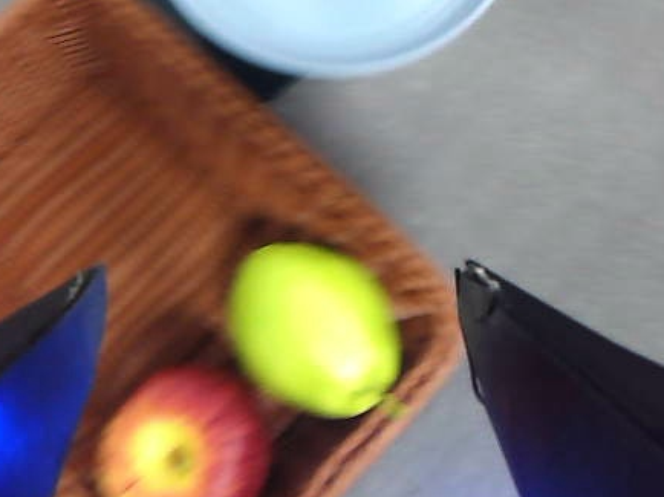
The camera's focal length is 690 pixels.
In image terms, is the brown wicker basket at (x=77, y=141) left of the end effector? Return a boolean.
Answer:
True
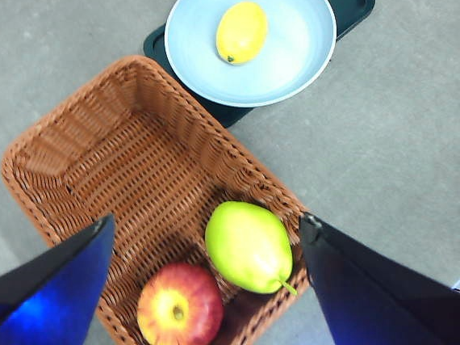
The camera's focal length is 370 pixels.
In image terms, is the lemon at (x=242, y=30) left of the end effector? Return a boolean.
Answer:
False
